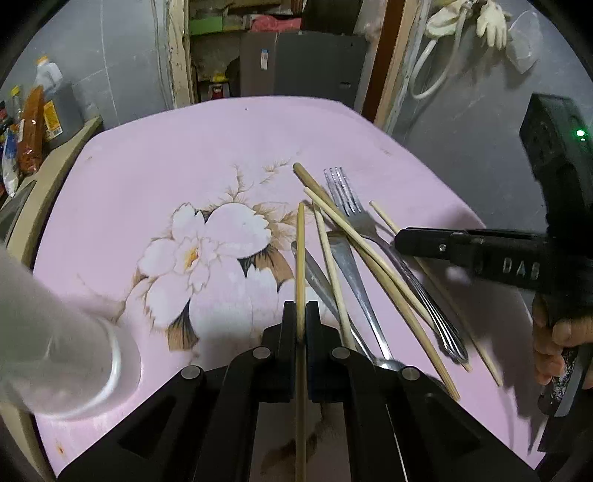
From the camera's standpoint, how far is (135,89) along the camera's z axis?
33.9 cm

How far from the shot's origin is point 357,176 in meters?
0.211

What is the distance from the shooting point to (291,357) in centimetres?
7.8

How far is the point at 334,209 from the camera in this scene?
0.179 metres

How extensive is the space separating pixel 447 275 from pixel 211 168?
23.0 cm

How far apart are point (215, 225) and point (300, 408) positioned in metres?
0.131

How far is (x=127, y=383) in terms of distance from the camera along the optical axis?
84 mm

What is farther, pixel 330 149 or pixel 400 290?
pixel 330 149

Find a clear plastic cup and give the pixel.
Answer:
(48, 334)

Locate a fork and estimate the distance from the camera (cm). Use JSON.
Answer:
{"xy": [352, 215], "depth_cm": 18.1}

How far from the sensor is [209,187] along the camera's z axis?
7.09 inches

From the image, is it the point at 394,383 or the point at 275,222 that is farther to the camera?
the point at 275,222

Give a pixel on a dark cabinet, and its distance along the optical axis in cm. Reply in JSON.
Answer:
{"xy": [315, 63], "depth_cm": 76.2}

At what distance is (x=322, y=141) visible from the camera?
0.242 metres

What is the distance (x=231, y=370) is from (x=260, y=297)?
6.8 centimetres

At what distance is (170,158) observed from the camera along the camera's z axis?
201mm

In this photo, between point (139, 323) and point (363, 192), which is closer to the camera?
point (139, 323)

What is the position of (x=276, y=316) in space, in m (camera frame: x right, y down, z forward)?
(-0.012, 0.038, 0.128)

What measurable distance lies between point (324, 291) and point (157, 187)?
0.569 feet

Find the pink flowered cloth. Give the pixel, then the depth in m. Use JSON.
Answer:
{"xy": [185, 167], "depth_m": 0.194}

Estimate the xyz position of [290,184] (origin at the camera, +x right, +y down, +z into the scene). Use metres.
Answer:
(-0.006, -0.058, 0.195)
